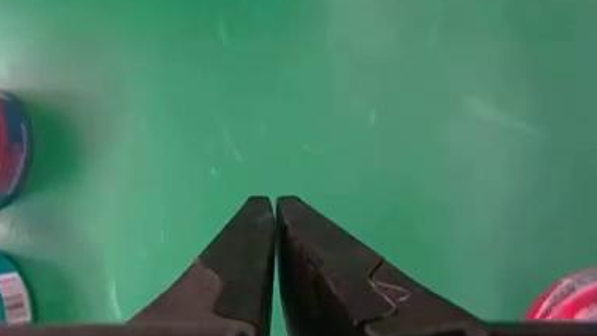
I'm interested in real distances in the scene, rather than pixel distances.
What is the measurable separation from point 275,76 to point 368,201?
0.075 metres

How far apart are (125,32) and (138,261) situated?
0.418ft

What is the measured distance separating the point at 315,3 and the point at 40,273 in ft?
0.694

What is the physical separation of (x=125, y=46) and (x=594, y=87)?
226 millimetres

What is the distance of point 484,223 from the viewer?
230mm

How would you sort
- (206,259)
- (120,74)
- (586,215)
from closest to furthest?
(206,259) < (586,215) < (120,74)

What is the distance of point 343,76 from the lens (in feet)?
0.810

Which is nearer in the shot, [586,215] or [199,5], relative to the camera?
[586,215]

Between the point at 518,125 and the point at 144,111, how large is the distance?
0.594 feet

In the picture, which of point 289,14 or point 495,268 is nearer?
point 495,268

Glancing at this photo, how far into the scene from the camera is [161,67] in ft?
0.883

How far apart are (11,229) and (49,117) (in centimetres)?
7.0

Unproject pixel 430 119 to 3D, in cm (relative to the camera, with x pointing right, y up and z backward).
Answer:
(5.8, 2.2, -23.7)

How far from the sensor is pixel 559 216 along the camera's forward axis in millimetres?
224

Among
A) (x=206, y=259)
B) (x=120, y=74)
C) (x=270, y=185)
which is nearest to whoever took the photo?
(x=206, y=259)

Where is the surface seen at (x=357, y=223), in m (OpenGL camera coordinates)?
(0.026, -0.025, -0.241)

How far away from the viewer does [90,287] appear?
27.0 cm

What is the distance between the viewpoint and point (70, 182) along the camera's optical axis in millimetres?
277

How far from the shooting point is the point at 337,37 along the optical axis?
0.249 metres

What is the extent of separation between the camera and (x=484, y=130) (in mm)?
232

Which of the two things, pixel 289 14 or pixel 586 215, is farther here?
pixel 289 14

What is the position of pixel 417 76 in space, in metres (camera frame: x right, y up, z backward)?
(0.053, 0.042, -0.240)

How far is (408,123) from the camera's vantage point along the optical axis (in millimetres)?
239
